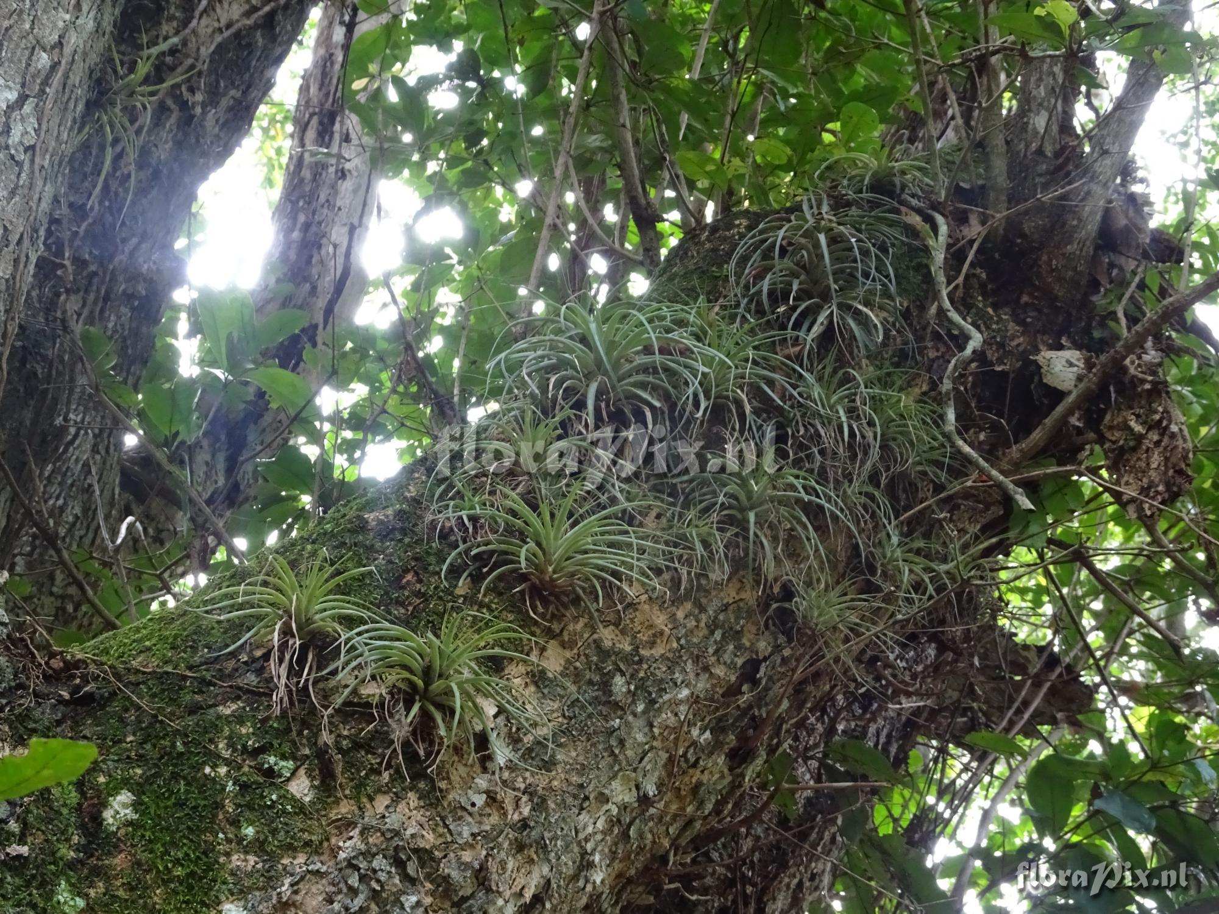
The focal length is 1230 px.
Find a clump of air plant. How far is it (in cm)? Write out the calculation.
Location: (442, 682)
Endpoints: (345, 658), (545, 716)
Apparent size = √((545 − 345)² + (716 − 658)²) = 208 px
Real size ≈ 20.5 cm
Depth = focal length × real size ÷ apparent size = 1230 × 20.5 ÷ 208 = 121.2 cm
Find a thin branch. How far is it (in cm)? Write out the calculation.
Location: (958, 362)
Endpoints: (916, 203), (1024, 508)
Apparent size = √((1024 − 916)² + (508 − 203)²) = 324 px
Real size ≈ 42.3 cm
Depth = focal length × real size ÷ apparent size = 1230 × 42.3 ÷ 324 = 160.6 cm
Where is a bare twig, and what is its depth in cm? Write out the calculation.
Location: (628, 150)
Endpoints: (608, 18), (652, 267)
Apparent size = √((652 − 608)² + (267 − 18)²) = 253 px
Real size ≈ 40.0 cm
Depth = focal length × real size ÷ apparent size = 1230 × 40.0 ÷ 253 = 194.5 cm
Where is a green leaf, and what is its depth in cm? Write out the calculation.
Location: (863, 760)
Endpoints: (830, 743), (901, 779)
Apparent size = √((901 − 830)² + (779 − 743)²) = 80 px
Real size ≈ 10.7 cm
Depth = focal length × real size ÷ apparent size = 1230 × 10.7 ÷ 80 = 164.5 cm
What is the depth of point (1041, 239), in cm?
183.1
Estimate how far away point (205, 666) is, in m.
1.20
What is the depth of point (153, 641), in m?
1.23
